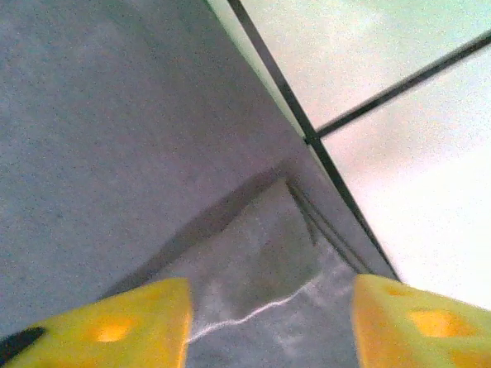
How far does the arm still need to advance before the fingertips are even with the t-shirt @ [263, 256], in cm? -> ~4.2 centimeters
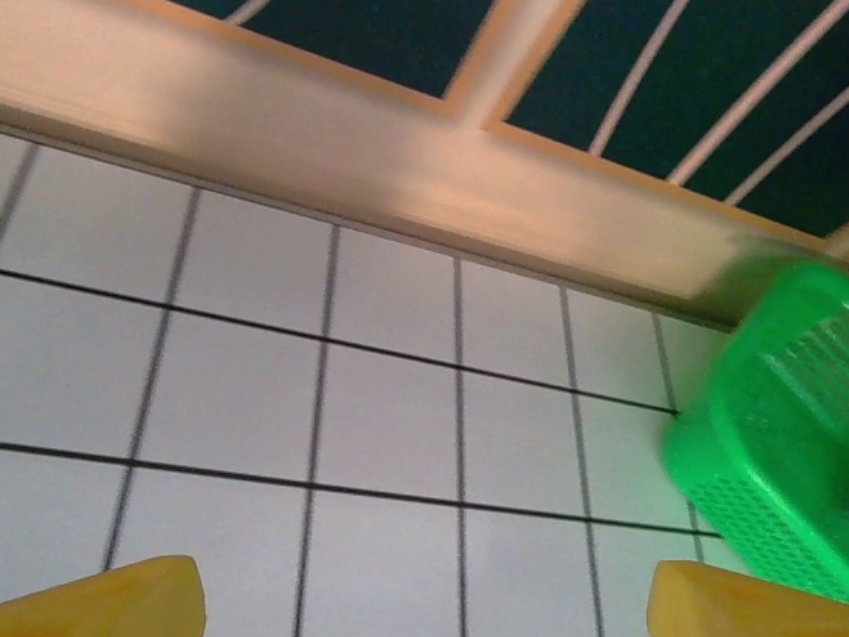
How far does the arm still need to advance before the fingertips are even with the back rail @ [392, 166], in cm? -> ~37.4 centimeters
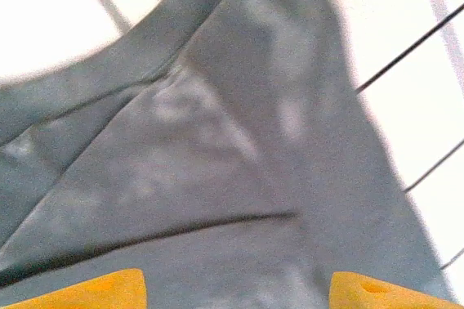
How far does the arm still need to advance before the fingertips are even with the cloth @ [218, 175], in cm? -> ~11.9 centimeters
